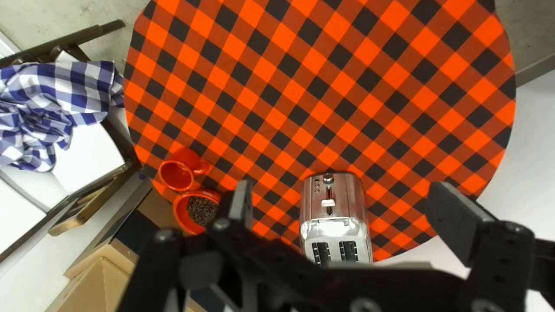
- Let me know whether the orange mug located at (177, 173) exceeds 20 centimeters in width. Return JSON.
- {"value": false}
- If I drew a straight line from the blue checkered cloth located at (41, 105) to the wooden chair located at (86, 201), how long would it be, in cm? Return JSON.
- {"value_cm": 38.2}
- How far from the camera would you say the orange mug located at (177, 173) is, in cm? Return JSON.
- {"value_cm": 84.6}
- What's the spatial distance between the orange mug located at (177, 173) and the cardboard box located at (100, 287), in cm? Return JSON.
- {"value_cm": 58.9}
